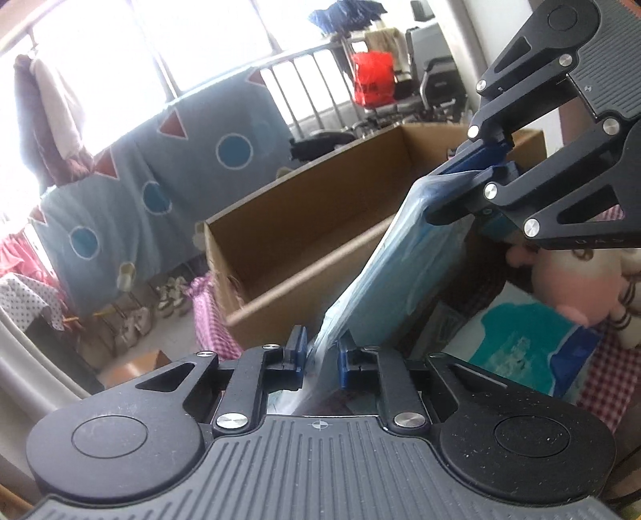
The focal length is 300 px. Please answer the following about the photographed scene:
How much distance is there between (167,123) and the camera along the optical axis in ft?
4.596

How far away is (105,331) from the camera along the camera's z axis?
157.5 cm

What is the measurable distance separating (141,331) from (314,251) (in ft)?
5.038

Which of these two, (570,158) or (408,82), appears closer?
(570,158)

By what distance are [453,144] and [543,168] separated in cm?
37.2

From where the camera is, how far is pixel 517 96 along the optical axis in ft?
0.317

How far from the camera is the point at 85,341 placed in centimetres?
149.6

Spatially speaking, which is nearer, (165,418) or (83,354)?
(165,418)

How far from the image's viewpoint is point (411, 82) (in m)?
1.498

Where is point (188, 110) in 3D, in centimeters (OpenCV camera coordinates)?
(-75.3, -87.2, 142.4)

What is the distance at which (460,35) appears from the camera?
79.5 cm

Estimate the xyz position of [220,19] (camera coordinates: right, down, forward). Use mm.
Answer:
(-683, -1647, 1429)

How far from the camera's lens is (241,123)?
1.574m

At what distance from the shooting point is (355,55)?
1247 millimetres

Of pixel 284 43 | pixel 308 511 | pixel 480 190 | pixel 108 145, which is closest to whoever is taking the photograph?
pixel 308 511

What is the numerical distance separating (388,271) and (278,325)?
0.095 metres

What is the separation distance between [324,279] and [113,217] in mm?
1762

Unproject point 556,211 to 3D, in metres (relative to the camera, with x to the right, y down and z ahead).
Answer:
(0.077, -0.017, 0.076)

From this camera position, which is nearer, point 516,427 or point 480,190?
point 516,427

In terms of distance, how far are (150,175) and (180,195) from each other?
0.717 ft

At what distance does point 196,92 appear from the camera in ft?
4.605

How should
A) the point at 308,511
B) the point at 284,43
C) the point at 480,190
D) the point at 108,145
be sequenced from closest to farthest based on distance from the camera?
1. the point at 308,511
2. the point at 480,190
3. the point at 108,145
4. the point at 284,43

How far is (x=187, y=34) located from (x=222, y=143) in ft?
2.905
